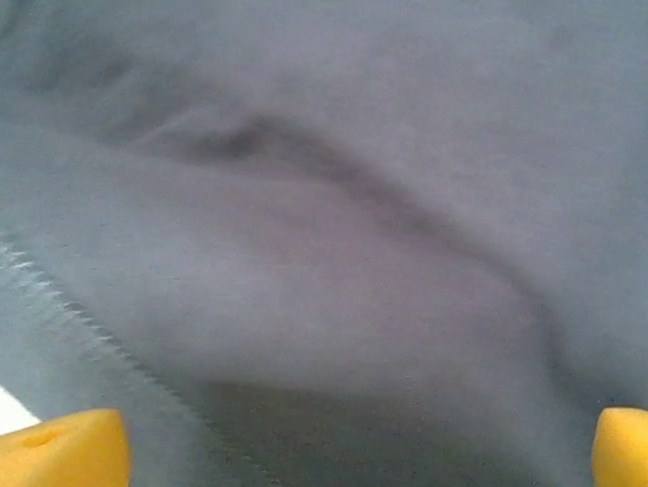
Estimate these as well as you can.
(1) What depth does the camera see the surface at 47,251 at?
A: 368 mm
B: 50 mm
C: 98 mm
D: 190 mm
Solution: D
(2) Estimate the distance between the camera and the surface at 195,85.
A: 414 mm
B: 194 mm
C: 881 mm
Solution: B
(3) Distance of the surface at 45,175 from the lens?
A: 333 mm
B: 201 mm
Solution: B
(4) How far away from the viewer does the surface at 213,330 sit?
A: 88 mm
B: 168 mm
Solution: B
(5) depth of the surface at 233,430
A: 64 mm
B: 100 mm
C: 157 mm
Solution: C
